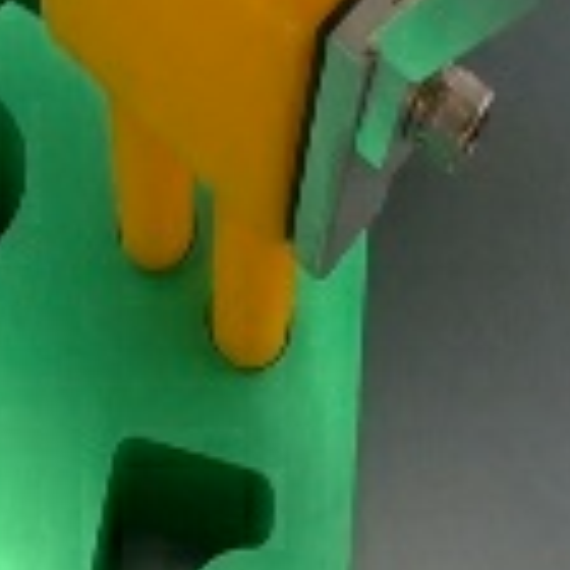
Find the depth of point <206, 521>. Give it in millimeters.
214 millimeters
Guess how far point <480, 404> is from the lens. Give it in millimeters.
268 millimeters
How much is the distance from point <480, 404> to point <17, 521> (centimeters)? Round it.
15 centimeters
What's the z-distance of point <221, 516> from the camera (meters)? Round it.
0.21 meters
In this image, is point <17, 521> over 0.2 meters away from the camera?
No
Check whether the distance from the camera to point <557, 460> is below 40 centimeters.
Yes
